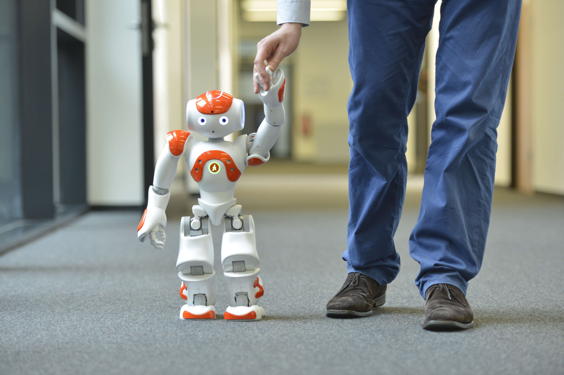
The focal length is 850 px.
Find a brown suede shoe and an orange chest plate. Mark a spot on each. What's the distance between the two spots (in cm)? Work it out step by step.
Brown suede shoe: pixel (357, 297), depth ≈ 216.3 cm
Orange chest plate: pixel (216, 156), depth ≈ 212.7 cm
Gap across the image ≈ 50.2 cm
Depth gap = 216.3 - 212.7 = 3.6 cm
Total distance = √(gap across the image² + depth gap²) = √(50.2² + 3.6²) = 50.3 cm
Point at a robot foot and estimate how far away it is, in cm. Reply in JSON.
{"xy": [243, 313], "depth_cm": 213.0}
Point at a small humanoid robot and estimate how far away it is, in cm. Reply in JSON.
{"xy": [215, 201], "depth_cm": 214.1}
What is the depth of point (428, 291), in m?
2.08
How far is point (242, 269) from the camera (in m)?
2.14
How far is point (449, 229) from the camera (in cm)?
206.0
